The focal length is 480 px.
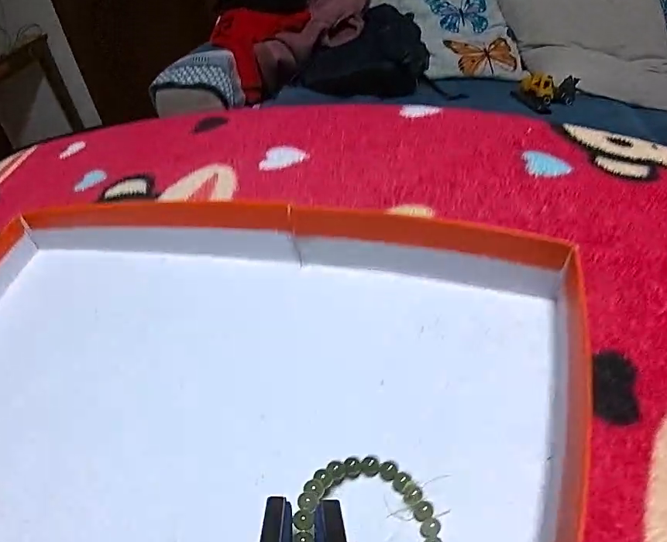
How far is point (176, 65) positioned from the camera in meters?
1.20

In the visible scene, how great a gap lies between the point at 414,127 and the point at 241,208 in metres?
0.16

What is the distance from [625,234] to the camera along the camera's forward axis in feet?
0.69

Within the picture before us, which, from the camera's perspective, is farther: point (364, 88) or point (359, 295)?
point (364, 88)

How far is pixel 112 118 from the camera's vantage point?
7.609 feet

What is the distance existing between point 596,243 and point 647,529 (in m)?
0.14

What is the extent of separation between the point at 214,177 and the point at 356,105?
130mm

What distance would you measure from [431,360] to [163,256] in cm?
14.4

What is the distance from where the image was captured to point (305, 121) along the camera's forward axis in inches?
13.66

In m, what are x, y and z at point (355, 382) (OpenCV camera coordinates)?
(0.008, 0.039, 0.163)

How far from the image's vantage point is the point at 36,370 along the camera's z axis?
188 millimetres

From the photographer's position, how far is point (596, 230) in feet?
0.71

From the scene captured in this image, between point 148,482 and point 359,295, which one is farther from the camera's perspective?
point 359,295

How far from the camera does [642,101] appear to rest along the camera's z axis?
3.954ft

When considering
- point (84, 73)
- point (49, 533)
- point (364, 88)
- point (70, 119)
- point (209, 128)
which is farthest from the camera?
point (70, 119)

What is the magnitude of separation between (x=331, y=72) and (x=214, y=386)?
48.87 inches

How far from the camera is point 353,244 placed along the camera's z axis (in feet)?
0.65

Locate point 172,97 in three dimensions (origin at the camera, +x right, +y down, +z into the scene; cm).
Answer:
(-40.8, -48.0, 116.3)

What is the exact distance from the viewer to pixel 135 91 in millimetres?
2241

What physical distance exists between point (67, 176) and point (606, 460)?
1.409 feet

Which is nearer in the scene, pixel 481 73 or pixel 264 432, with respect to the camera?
pixel 264 432

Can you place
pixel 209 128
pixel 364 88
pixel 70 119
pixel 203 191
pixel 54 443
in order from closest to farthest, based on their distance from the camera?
1. pixel 54 443
2. pixel 203 191
3. pixel 209 128
4. pixel 364 88
5. pixel 70 119

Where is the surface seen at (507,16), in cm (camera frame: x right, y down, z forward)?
(56.2, -85.9, 132.3)
